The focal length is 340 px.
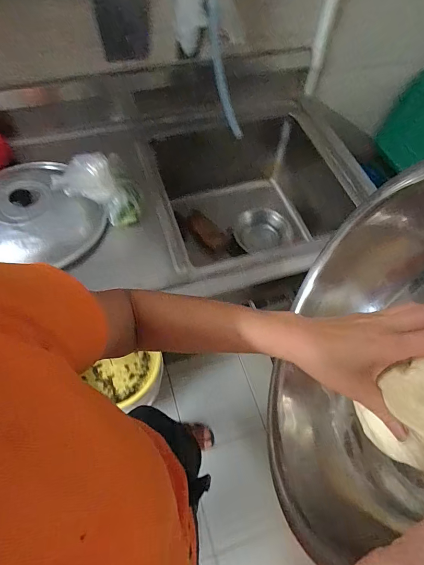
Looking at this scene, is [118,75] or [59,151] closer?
[118,75]

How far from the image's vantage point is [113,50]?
2.970 ft

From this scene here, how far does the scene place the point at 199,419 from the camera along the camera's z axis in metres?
1.430

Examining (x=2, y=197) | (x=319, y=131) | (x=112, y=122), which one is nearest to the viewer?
(x=2, y=197)

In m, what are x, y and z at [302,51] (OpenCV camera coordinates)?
(0.277, -0.705, 1.034)

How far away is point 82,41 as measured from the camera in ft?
2.896

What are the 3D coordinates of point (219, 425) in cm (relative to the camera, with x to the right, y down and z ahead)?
(2.9, 59.0, 139.7)

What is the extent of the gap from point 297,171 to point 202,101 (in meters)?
0.452

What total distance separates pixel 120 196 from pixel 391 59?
1077 millimetres

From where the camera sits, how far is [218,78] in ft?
3.160

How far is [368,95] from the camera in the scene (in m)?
1.261

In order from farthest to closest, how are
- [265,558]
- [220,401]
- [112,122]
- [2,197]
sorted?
[220,401], [265,558], [112,122], [2,197]

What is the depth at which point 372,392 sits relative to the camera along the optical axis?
293mm

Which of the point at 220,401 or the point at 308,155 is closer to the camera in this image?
the point at 308,155

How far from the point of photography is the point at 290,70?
1.074 meters

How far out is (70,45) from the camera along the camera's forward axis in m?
0.893

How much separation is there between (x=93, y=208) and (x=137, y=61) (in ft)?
1.454

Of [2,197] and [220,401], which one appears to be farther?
[220,401]

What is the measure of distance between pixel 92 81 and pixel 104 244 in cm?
47.7

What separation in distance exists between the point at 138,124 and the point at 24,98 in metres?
0.309

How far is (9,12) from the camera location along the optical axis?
2.613ft

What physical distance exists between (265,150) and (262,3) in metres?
0.451

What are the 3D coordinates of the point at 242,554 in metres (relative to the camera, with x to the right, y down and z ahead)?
(0.101, 0.917, 1.139)
